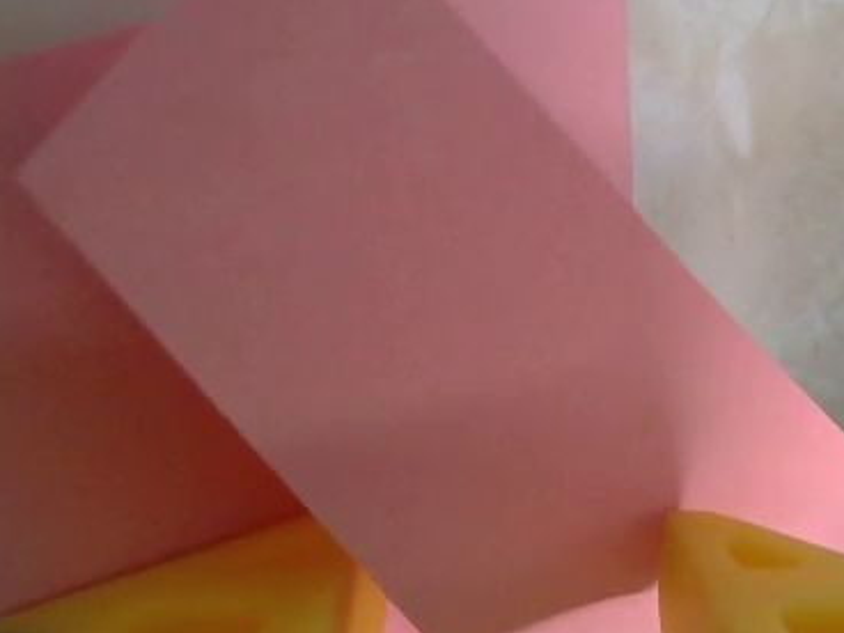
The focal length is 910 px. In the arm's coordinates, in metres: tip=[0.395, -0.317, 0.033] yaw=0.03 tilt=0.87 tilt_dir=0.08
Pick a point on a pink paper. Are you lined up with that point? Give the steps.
Pink paper: pixel (427, 306)
Going straight down, the gripper lands at: (525, 550)
Gap right in the picture ≈ -0.011 m
Gap up in the picture ≈ 0.033 m
Picture right, in the arm's axes = (cos(yaw), sin(yaw)) = (cos(0.03), sin(0.03)) = (1.000, 0.030)
Picture up, in the arm's axes = (-sin(yaw), cos(yaw)) = (-0.030, 1.000)
Move = gap right × picture right + gap up × picture up = -0.011 × (1.000, 0.030) + 0.033 × (-0.030, 1.000) = (-0.012, 0.033) m
Goal = tip + move = (0.395, -0.317) + (-0.012, 0.033) = (0.383, -0.284) m
Distance to move = √((-0.012)² + 0.033²) = 0.035 m
Lined up (within 0.02 m)? 0.035 ≥ 0.02, so no
